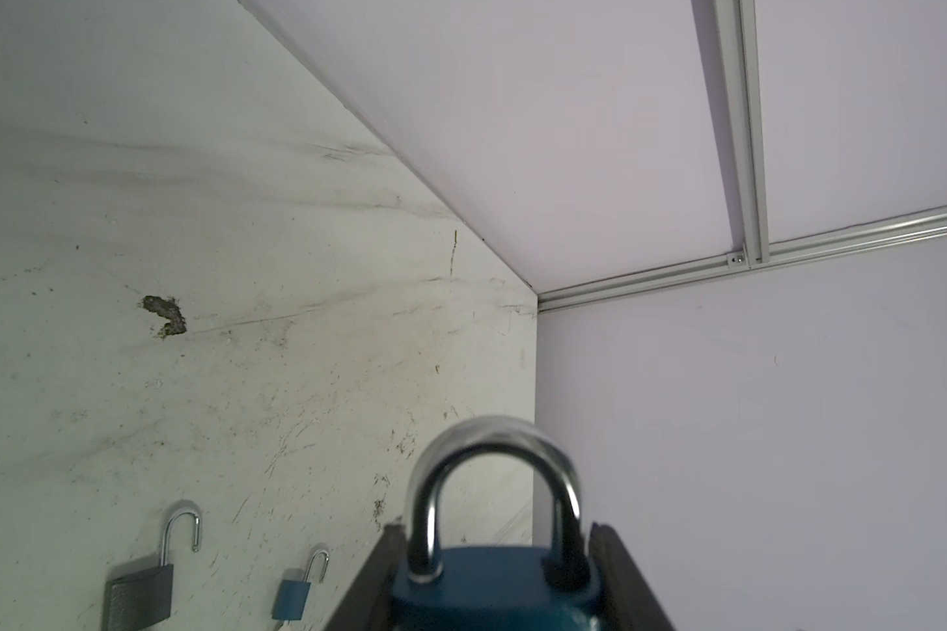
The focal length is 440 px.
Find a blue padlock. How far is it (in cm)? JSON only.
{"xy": [497, 630], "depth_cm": 7.0}
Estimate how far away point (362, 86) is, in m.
0.498
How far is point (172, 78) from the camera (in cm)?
33.4
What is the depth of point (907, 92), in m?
0.455
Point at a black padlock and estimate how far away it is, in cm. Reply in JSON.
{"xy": [137, 595], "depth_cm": 26.0}
